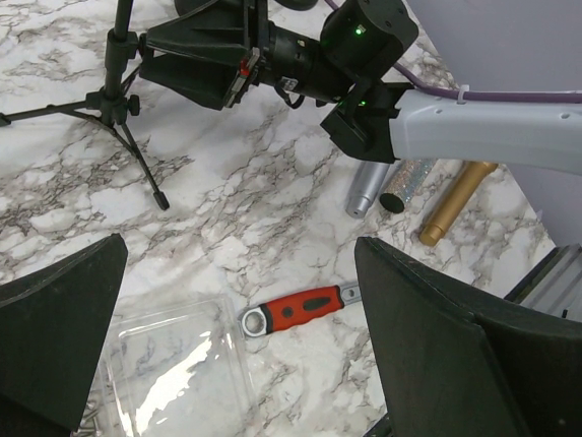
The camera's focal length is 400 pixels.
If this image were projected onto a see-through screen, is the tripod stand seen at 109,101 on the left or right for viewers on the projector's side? Left.
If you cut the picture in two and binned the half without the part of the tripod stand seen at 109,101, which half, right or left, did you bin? Right.
